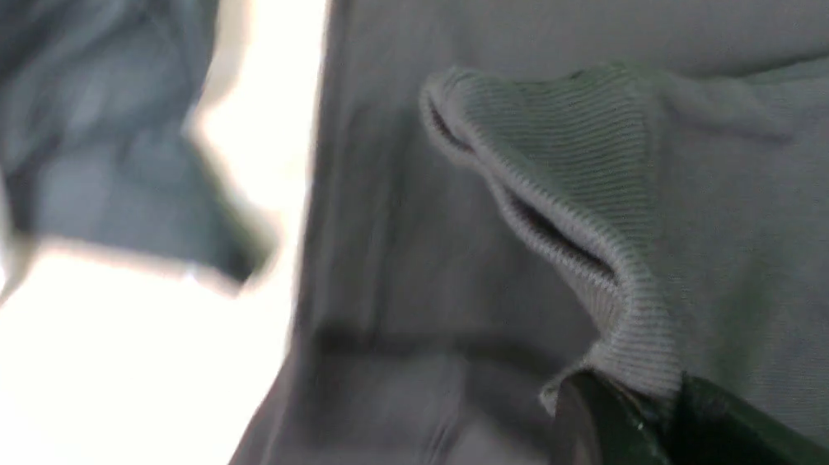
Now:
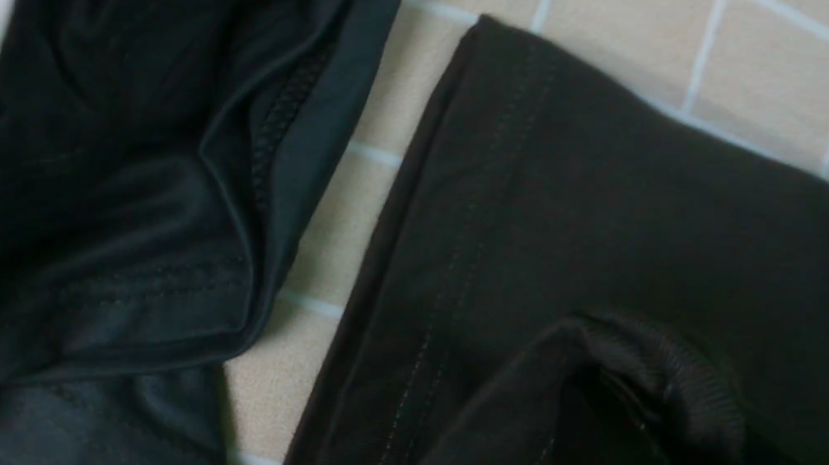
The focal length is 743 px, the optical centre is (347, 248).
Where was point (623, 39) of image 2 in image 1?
out of view
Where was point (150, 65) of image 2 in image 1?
out of view
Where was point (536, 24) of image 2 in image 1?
out of view
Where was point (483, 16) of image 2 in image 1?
out of view
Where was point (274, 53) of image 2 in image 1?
out of view
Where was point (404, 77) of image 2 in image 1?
out of view
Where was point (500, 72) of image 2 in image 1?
out of view
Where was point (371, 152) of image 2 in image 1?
out of view
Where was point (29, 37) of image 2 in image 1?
out of view
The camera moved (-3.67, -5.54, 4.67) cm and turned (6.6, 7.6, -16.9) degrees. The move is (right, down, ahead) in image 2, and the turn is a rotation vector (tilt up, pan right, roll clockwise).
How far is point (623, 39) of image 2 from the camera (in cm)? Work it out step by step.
Match in image 1: out of view, so can't triangulate
Depth by eye ~ 19.0 cm
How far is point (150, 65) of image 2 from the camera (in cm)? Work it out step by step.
Match in image 1: out of view, so can't triangulate
Depth by eye ~ 14.9 cm
